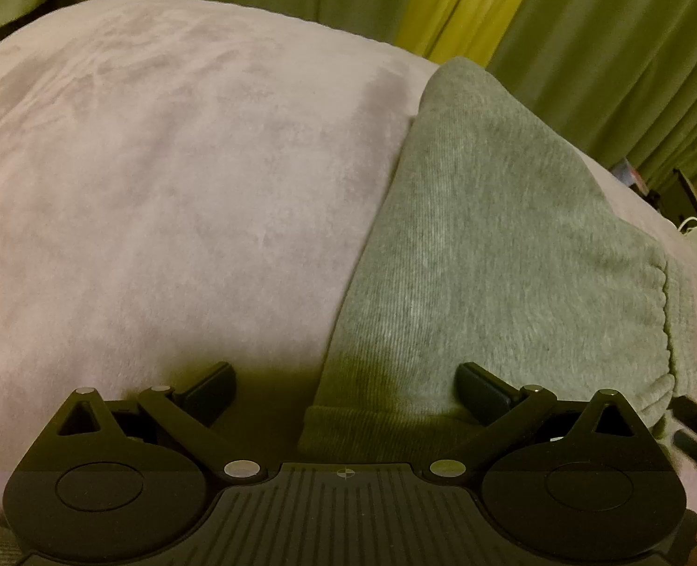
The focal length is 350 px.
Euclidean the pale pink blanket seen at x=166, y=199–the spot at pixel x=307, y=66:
8 inches.
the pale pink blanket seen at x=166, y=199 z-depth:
7 inches.
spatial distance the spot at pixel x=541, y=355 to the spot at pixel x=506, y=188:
4 inches.
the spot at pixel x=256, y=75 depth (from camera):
10 inches.
